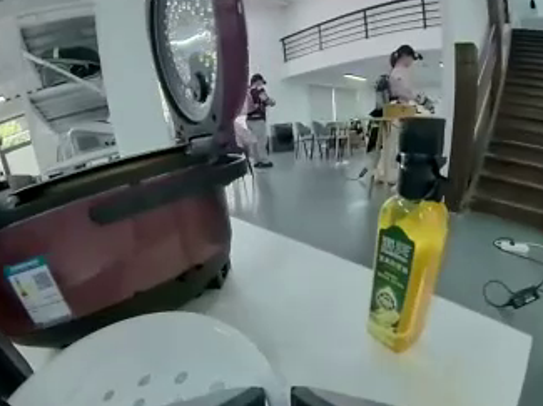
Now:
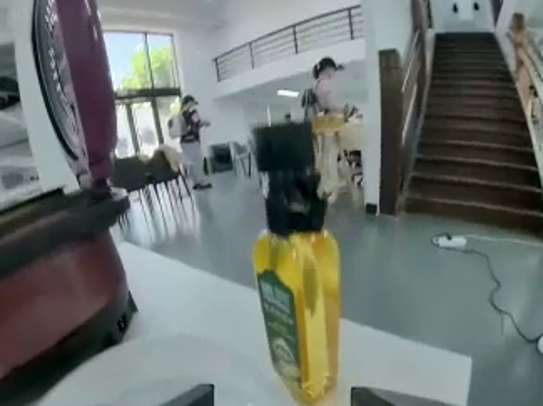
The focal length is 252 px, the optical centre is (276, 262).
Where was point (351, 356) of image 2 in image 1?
[431, 321]
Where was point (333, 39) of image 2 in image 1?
[404, 26]
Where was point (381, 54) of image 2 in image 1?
[458, 46]
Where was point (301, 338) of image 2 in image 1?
[410, 286]
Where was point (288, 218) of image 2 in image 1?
[425, 186]
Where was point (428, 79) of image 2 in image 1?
[503, 76]
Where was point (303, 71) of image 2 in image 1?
[373, 56]
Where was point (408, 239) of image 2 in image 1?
[470, 238]
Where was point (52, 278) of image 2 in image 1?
[184, 219]
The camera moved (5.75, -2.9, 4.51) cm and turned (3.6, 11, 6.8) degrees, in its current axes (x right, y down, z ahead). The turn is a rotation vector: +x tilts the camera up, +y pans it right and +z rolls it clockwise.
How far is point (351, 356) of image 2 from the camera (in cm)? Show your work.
In image 1: (431, 321)
Lens distortion: too large to triangulate
Depth: about 24.3 cm
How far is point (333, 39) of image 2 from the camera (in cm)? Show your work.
In image 1: (404, 26)
Lens distortion: too large to triangulate
Depth: about 439.7 cm
